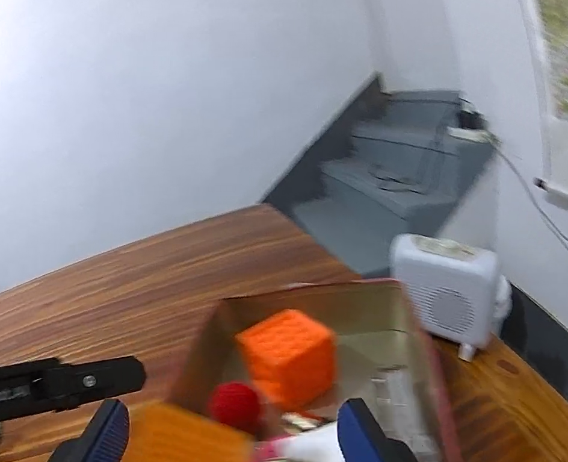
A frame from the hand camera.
Q1. Need the closer of point (169, 38) and point (446, 382) to the camera.
A1. point (446, 382)

Q2. In this picture, how far from the camera is point (266, 56) in meters?
A2. 1.82

Q3. Distance, point (415, 118) to point (201, 35) in meters?
A3. 1.13

Q4. How far back from the lens is point (201, 35) in meters?
A4. 1.71

